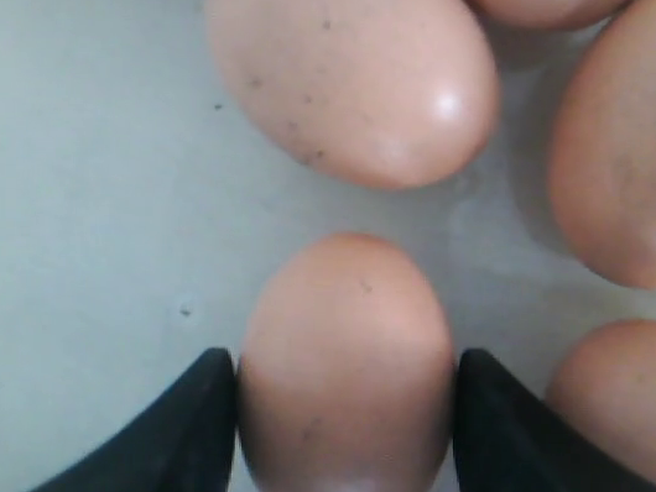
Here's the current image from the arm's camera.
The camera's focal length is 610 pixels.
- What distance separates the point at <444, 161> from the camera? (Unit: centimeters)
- about 10.4 cm
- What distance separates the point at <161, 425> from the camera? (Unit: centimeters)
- about 8.9 cm
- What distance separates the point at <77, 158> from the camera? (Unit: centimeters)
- about 15.2 cm
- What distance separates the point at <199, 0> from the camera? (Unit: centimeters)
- about 14.4 cm
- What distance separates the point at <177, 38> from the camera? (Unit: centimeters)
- about 14.6 cm
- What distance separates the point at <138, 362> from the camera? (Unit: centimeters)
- about 15.5 cm
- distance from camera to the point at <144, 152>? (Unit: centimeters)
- about 15.0 cm
